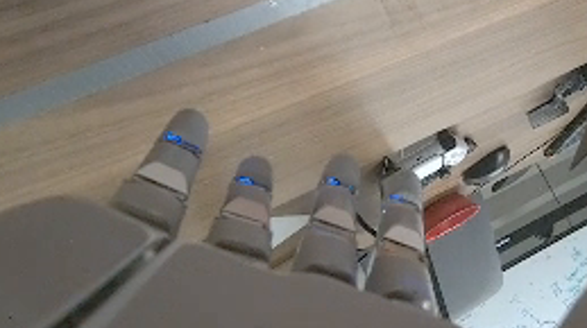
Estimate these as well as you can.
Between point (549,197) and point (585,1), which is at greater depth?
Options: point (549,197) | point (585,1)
point (549,197)
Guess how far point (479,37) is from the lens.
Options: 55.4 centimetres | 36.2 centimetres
36.2 centimetres
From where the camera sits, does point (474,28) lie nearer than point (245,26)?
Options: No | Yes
No
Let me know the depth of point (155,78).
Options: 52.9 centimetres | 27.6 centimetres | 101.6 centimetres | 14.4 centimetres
27.6 centimetres
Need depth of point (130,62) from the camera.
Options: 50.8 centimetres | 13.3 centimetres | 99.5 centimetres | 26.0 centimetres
26.0 centimetres
